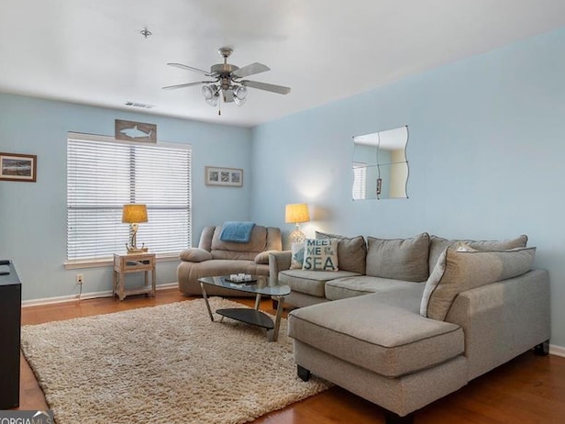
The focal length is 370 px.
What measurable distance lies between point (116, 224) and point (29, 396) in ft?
10.5

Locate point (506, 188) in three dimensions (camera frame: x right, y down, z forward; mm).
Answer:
(1945, -203, 3244)

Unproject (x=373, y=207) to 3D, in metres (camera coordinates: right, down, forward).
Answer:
(1.07, -0.05, 4.40)

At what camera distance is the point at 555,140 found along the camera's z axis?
9.75ft

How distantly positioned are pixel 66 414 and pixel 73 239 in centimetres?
335

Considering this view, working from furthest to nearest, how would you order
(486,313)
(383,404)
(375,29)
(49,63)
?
1. (49,63)
2. (375,29)
3. (486,313)
4. (383,404)

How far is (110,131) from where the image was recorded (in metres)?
5.13

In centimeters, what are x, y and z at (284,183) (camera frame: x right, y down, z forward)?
(4, -44, 573)

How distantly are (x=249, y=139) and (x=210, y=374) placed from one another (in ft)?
15.1

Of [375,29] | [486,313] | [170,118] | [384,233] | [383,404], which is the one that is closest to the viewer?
[383,404]

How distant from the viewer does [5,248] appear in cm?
440

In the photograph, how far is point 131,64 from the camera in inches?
139

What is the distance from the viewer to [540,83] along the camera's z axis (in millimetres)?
3055

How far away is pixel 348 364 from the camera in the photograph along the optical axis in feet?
6.89

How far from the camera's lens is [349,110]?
468 cm

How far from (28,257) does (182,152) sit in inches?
98.1

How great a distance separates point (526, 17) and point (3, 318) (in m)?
4.06

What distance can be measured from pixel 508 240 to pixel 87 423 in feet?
10.4

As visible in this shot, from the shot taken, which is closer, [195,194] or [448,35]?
[448,35]

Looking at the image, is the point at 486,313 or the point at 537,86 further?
the point at 537,86

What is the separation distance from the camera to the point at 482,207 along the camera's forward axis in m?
3.41

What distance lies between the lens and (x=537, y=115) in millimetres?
3073

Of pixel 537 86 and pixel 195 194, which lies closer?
pixel 537 86
